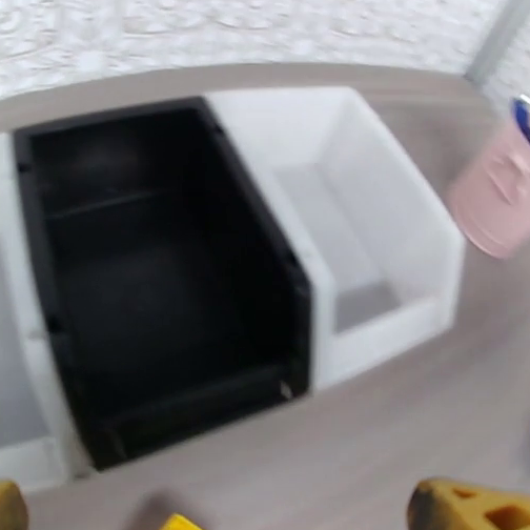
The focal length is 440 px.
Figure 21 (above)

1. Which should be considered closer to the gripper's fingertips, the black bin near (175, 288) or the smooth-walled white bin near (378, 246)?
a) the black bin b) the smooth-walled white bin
a) the black bin
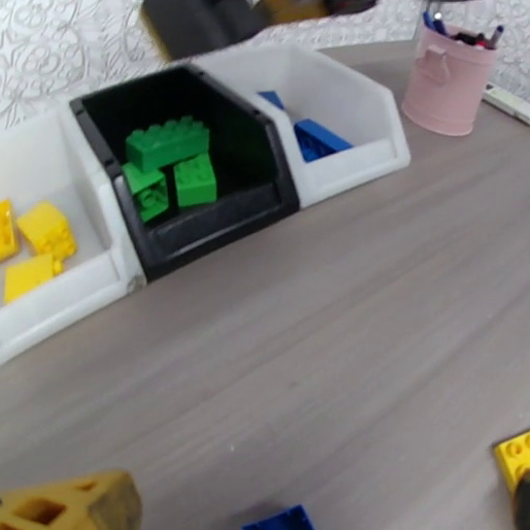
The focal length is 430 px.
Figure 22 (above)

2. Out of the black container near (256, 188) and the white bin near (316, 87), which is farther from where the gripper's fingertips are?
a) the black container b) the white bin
b) the white bin
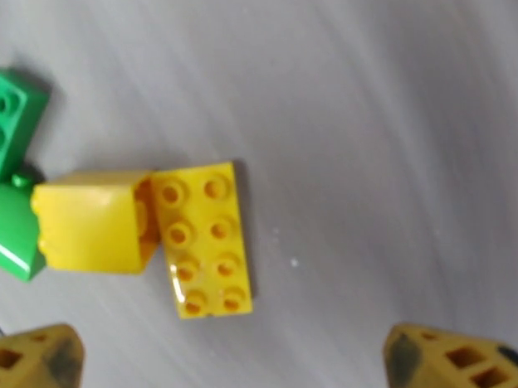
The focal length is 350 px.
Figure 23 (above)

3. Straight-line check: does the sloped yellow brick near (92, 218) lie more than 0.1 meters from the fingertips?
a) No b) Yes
a) No
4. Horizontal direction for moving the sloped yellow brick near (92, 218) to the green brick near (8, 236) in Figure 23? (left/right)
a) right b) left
b) left
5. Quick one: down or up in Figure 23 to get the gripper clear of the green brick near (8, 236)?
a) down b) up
a) down
